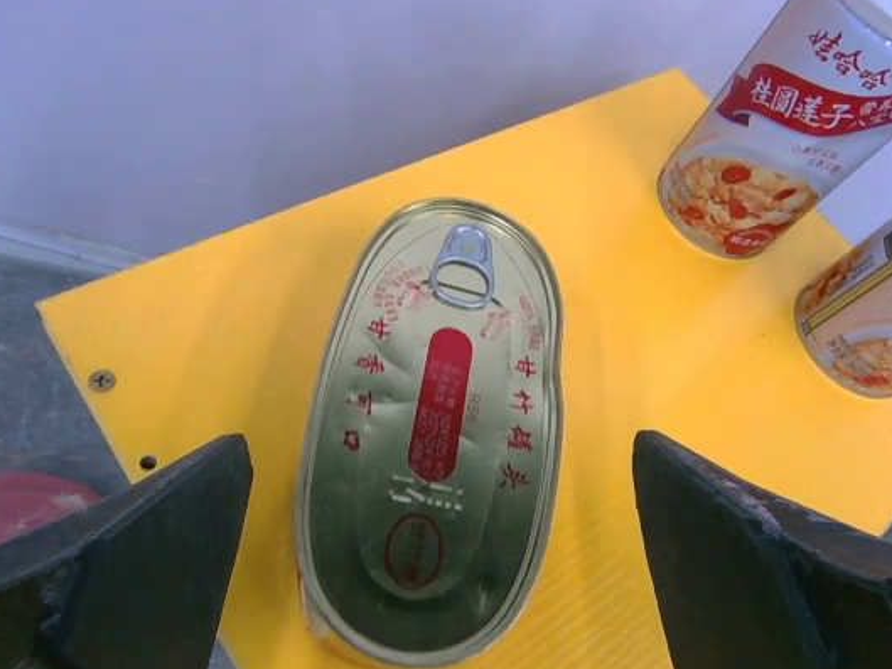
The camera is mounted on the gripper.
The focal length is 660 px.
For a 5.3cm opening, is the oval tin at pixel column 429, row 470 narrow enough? No.
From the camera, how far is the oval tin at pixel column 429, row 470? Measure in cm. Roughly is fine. 18cm.
